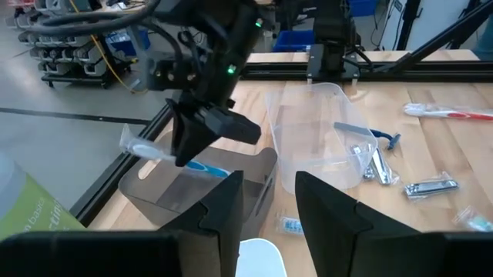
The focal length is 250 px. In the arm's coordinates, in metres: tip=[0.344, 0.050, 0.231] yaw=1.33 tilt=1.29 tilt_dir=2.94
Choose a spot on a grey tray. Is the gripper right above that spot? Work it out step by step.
Grey tray: at (258, 173)
Going straight down, the gripper lands: below the image
Gap right in the image ≈ -0.018 m
Gap up in the image ≈ 0.209 m
Image right, in the arm's axes = (cos(yaw), sin(yaw)) = (cos(1.33), sin(1.33)) = (0.238, 0.971)
Image up, in the arm's axes = (-sin(yaw), cos(yaw)) = (-0.971, 0.238)
Move = gap right * image right + gap up * image up = -0.018 * (0.238, 0.971) + 0.209 * (-0.971, 0.238) = (-0.207, 0.032) m
Target = tip + move = (0.344, 0.050) + (-0.207, 0.032) = (0.137, 0.082) m
Distance to move = sqrt((-0.207)^2 + 0.032^2) = 0.209 m
Lined up (within 0.02 m)? 0.209 >= 0.02, so no
